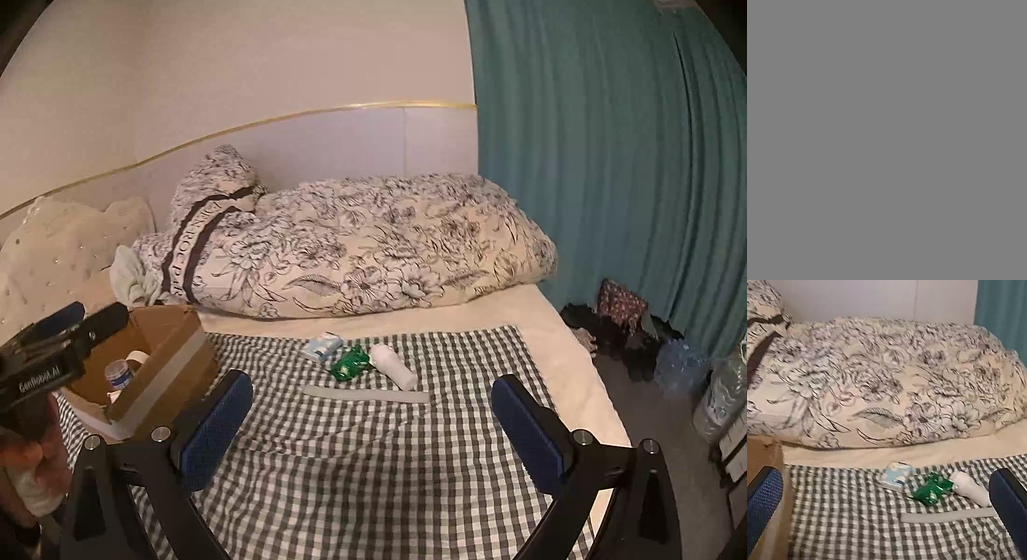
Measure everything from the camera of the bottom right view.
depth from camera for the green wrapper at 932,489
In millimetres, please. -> Somewhere near 465mm.
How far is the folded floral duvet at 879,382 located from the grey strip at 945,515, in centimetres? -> roughly 35.9cm
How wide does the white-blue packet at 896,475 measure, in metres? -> Close to 0.054m.
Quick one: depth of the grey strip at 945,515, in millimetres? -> Close to 429mm.
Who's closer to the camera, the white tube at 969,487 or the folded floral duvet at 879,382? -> That's the white tube.
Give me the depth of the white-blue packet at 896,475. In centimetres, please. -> Depth: 51.4cm.
